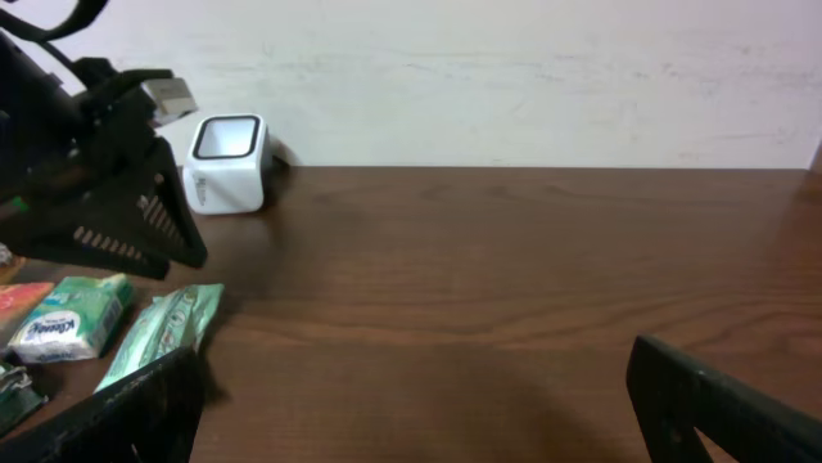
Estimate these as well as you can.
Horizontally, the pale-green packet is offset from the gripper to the left.
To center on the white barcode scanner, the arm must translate left.
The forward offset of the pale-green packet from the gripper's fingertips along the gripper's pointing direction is 171 millimetres.
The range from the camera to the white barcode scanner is 470 millimetres.
